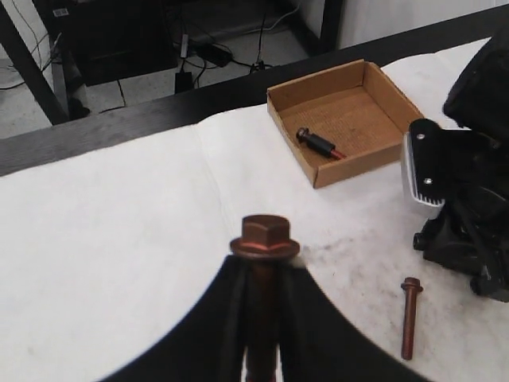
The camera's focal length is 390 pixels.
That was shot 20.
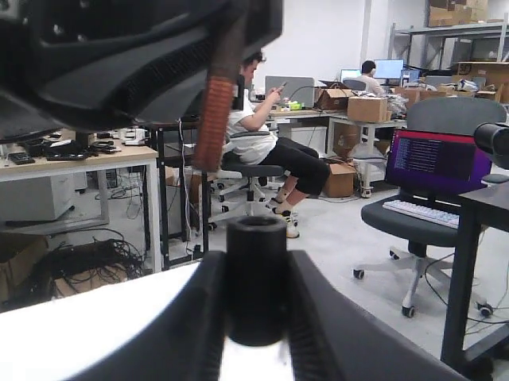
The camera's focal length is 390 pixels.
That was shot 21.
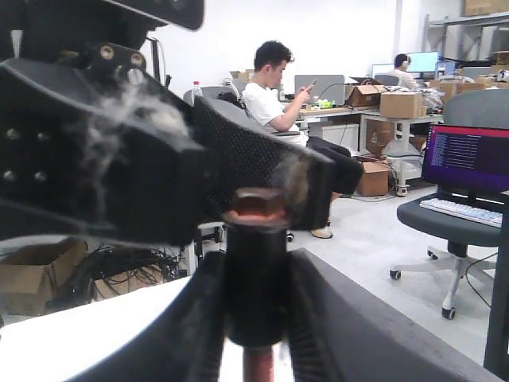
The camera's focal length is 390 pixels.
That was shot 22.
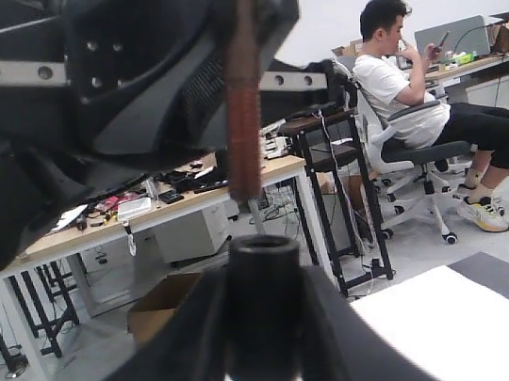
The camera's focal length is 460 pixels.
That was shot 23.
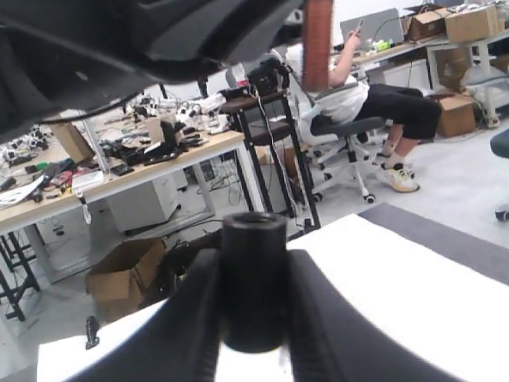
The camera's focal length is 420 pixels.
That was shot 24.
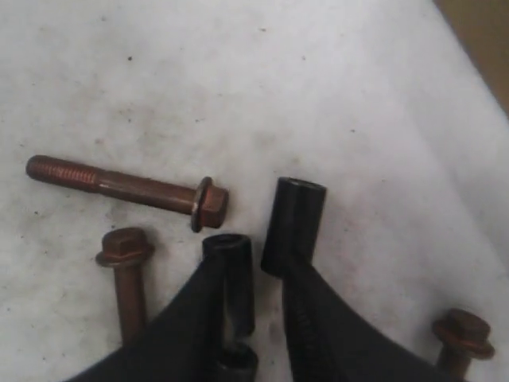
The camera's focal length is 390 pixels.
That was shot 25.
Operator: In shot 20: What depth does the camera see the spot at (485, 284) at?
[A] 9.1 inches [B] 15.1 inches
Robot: B
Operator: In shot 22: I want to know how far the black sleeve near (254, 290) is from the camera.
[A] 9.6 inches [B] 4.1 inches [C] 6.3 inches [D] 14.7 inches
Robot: B
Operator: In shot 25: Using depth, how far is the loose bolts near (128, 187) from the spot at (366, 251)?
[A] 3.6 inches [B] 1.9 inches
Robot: A
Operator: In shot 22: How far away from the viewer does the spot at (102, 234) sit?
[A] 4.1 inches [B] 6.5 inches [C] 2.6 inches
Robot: A
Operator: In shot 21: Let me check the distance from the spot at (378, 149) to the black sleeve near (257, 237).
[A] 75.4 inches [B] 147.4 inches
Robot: B
